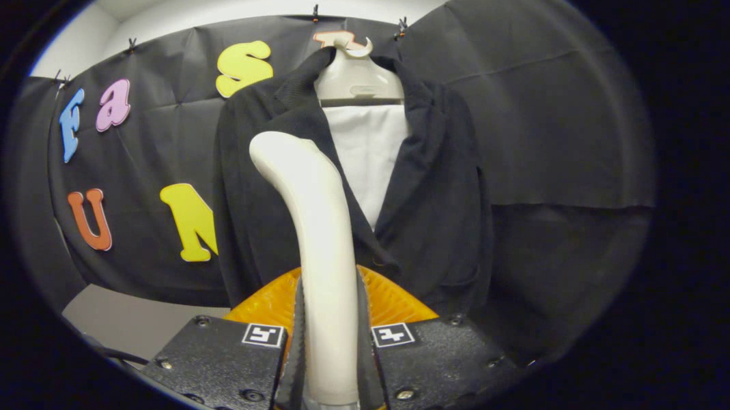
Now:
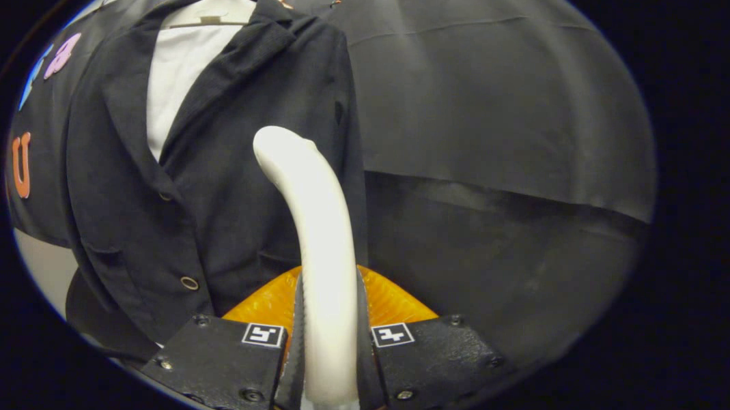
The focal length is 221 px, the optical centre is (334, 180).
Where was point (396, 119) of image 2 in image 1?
[498, 158]
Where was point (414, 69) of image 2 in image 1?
[503, 112]
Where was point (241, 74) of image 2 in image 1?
[431, 161]
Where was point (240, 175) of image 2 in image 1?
[440, 237]
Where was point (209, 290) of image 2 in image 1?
hidden
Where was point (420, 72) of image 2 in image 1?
[509, 116]
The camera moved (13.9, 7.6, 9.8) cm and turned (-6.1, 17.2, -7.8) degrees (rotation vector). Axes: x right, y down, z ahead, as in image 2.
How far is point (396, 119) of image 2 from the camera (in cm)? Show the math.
In image 1: (498, 158)
Lens distortion: too large to triangulate
Depth ≈ 41.4 cm
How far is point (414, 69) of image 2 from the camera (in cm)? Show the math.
In image 1: (503, 112)
Lens distortion: too large to triangulate
Depth ≈ 36.6 cm
